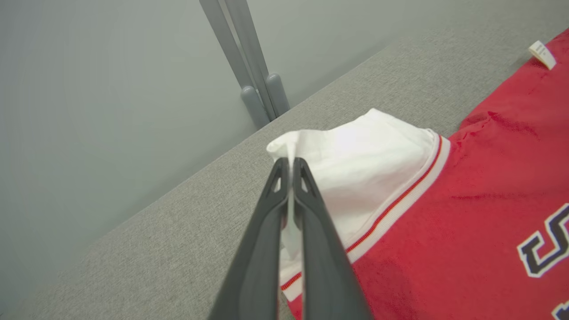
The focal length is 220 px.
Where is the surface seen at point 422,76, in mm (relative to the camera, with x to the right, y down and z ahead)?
(173, -96, 266)

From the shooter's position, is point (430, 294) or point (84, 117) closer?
point (430, 294)

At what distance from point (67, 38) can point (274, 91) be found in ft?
1.273

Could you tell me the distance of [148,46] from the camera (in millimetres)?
359

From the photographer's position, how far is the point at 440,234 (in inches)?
6.31

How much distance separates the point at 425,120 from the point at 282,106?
0.411 meters

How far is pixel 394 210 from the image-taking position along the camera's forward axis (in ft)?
0.571

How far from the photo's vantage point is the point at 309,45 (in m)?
0.514

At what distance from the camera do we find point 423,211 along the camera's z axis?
0.172m

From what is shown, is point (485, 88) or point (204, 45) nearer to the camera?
point (485, 88)

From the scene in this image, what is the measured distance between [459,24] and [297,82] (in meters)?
0.342

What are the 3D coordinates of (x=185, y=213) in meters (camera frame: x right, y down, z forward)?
(-0.104, 0.064, 0.229)

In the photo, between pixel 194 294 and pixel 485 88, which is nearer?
pixel 194 294

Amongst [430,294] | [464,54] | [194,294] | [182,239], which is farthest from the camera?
[464,54]

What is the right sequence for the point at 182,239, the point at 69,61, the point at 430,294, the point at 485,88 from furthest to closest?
1. the point at 69,61
2. the point at 485,88
3. the point at 182,239
4. the point at 430,294

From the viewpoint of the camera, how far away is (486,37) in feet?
0.937

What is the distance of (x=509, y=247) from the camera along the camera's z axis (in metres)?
0.145

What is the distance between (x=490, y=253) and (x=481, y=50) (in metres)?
0.265

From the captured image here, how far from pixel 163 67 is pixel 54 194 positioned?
355 millimetres

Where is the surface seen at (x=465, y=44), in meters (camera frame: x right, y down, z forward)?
(0.250, -0.149, 0.287)

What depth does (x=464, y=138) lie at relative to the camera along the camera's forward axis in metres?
0.199

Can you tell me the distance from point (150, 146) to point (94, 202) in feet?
0.647

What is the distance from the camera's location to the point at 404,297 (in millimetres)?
146
